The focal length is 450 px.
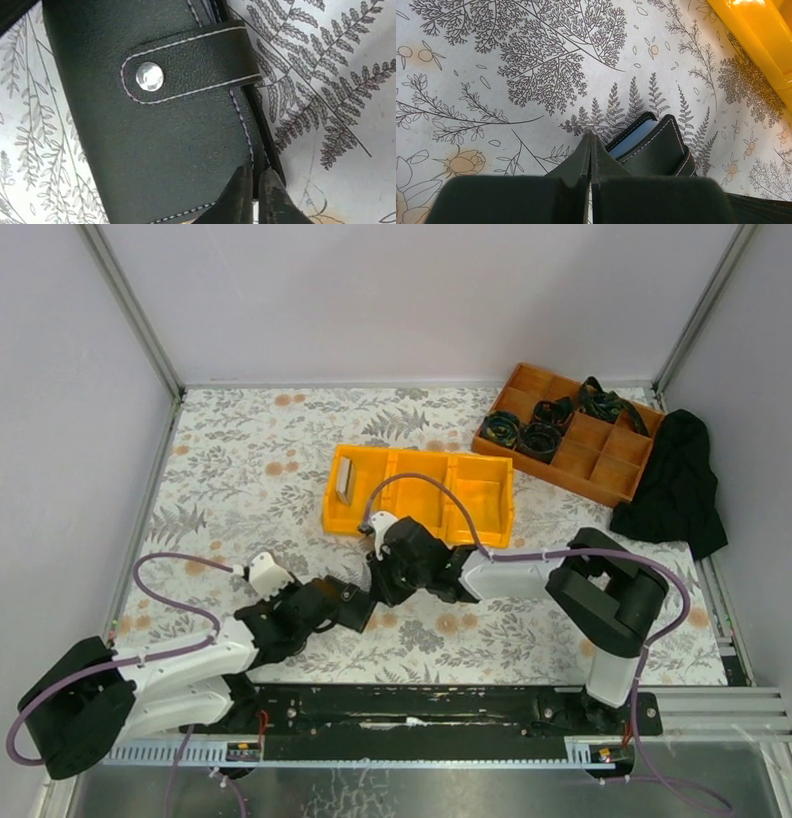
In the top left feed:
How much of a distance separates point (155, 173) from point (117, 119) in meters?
0.02

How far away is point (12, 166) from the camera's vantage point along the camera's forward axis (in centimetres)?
22.8

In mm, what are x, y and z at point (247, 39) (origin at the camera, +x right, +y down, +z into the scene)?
(17, -25, 153)

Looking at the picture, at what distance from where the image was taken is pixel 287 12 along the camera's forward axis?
0.15 meters

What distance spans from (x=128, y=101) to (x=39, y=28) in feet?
0.25

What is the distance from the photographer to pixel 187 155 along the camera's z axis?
0.507ft

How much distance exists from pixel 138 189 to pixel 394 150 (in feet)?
0.30

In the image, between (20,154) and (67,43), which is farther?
(20,154)

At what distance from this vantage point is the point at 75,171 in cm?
20.9

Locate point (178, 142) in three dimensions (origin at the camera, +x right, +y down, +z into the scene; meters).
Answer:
(-0.006, 0.011, 0.155)

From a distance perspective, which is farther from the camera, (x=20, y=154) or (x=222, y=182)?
(x=20, y=154)

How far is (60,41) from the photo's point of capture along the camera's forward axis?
6.59 inches

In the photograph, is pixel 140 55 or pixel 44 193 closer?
pixel 140 55

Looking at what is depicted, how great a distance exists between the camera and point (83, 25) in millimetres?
162

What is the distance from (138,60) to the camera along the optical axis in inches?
6.06

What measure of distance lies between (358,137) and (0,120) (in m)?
0.17

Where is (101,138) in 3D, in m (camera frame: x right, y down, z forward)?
(-0.034, 0.010, 0.166)

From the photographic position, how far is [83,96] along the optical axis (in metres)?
0.17

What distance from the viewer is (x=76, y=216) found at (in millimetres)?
212

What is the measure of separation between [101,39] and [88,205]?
0.275 feet

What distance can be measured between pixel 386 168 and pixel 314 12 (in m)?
0.06
